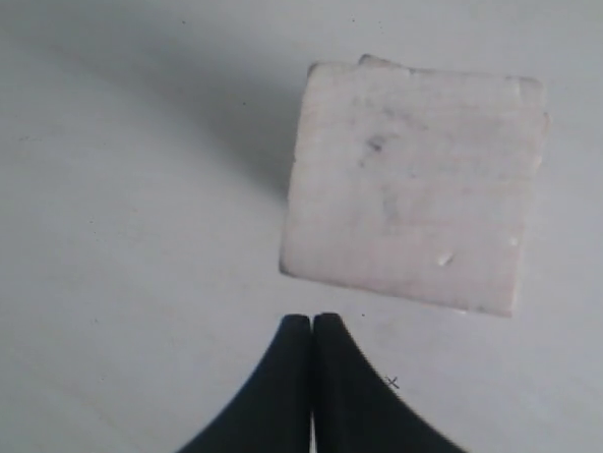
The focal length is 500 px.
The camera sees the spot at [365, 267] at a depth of 8.4cm.
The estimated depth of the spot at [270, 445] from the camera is 6.8cm.
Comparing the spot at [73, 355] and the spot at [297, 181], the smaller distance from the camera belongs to the spot at [297, 181].
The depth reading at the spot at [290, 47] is 33.1cm.
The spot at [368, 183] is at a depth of 8.3cm.
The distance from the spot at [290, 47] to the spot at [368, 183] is 27.3cm.
